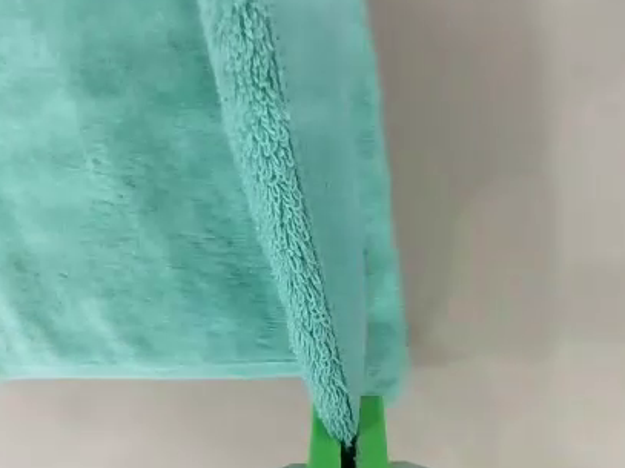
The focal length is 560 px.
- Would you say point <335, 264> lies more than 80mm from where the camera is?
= Yes
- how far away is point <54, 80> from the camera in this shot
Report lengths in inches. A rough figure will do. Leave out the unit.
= 9
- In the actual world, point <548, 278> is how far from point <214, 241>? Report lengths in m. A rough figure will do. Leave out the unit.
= 0.13
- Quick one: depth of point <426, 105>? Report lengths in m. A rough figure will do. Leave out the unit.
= 0.20
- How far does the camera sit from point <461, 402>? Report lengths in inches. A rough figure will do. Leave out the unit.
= 9
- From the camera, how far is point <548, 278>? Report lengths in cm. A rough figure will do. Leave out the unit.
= 20
